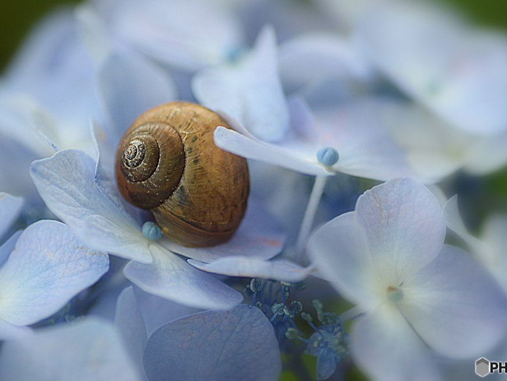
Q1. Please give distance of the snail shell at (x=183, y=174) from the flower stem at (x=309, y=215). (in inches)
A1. 0.6 inches

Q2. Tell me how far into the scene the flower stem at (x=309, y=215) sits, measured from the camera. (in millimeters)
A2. 85 millimeters

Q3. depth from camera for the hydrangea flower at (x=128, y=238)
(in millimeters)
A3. 78 millimeters

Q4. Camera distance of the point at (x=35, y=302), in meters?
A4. 0.073 meters

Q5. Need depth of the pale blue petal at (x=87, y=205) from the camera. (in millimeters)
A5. 77 millimeters

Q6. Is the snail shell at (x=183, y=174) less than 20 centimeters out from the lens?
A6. yes

